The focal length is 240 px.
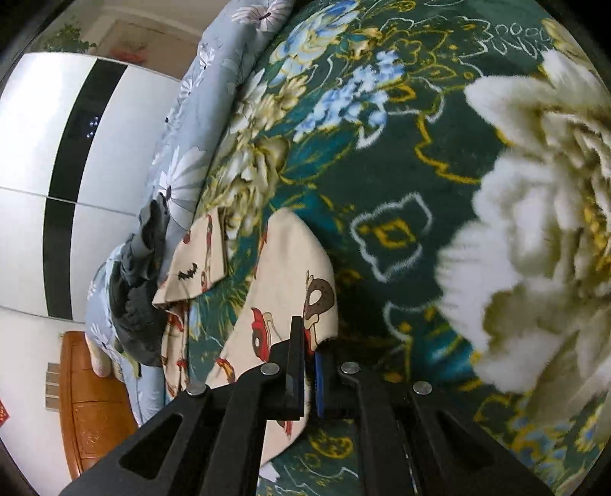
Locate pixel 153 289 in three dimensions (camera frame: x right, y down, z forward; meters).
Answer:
(-0.309, 0.053, 0.407)

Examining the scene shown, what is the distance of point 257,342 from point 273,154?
19.6 centimetres

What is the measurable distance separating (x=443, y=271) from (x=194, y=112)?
0.47m

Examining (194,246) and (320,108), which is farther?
(194,246)

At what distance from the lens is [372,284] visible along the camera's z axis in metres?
0.14

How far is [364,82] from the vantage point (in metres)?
0.16

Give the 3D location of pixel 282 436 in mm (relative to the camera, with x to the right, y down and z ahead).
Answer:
(-21, 156, 170)

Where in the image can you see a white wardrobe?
(46, 152)

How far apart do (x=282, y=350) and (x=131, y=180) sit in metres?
1.80

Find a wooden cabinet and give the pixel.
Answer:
(91, 404)

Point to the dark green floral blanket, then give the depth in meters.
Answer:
[382, 160], 0.143 meters

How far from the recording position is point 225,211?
0.29 m

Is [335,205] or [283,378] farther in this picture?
[335,205]

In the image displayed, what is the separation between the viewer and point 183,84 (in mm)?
619

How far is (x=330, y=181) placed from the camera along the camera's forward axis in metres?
0.17

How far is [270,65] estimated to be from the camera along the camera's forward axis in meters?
0.30

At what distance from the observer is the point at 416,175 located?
0.12 meters

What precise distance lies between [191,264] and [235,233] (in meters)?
0.13

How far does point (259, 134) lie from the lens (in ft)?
0.90
